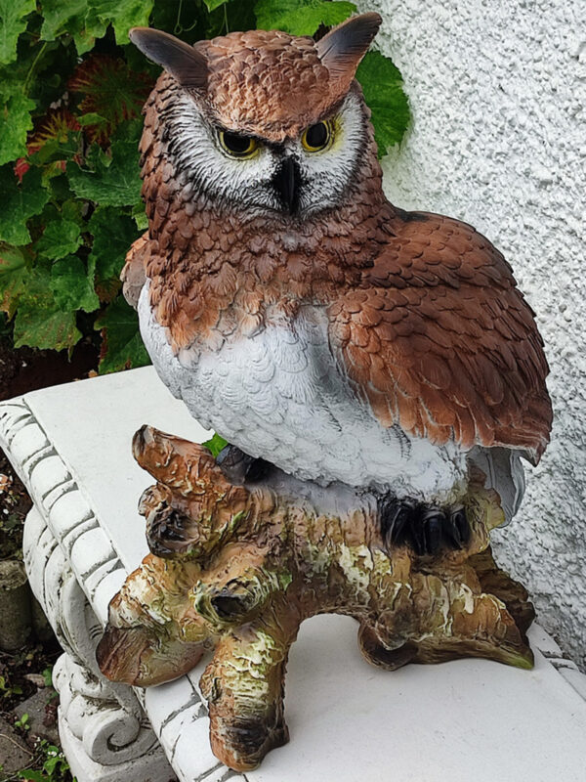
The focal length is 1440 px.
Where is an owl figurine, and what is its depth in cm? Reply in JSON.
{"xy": [326, 287], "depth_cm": 91.6}
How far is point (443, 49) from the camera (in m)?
1.263
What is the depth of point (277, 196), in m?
0.878
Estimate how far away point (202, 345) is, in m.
0.933
